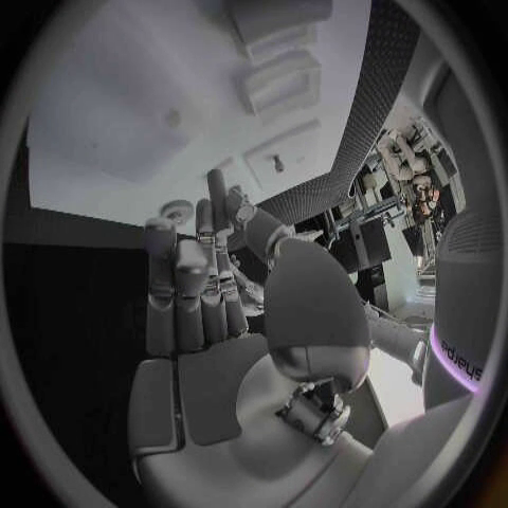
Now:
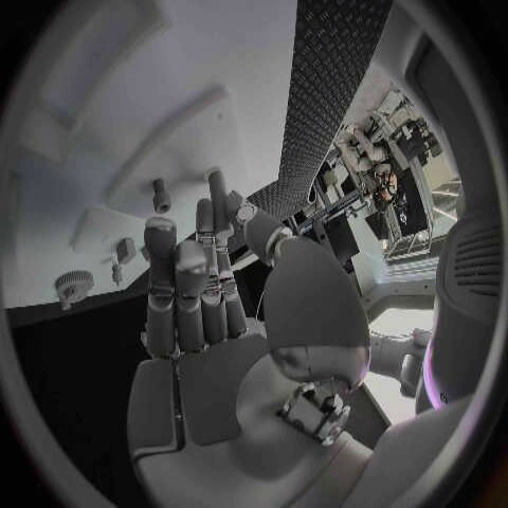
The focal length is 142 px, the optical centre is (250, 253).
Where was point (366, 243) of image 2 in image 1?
[400, 256]
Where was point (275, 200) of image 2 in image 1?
[324, 188]
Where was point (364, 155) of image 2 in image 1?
[405, 163]
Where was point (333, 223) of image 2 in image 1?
[369, 226]
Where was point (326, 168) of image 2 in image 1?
[367, 171]
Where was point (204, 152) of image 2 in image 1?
[301, 146]
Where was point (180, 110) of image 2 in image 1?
[299, 124]
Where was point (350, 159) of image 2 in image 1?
[392, 165]
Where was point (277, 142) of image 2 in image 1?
[335, 147]
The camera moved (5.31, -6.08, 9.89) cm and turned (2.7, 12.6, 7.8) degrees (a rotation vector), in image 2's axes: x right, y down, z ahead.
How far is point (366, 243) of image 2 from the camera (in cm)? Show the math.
In image 1: (400, 256)
Lens distortion: too large to triangulate
Estimated depth ≈ 248.4 cm
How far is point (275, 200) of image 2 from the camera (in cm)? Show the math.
In image 1: (324, 188)
Lens distortion: too large to triangulate
Estimated depth ≈ 32.4 cm
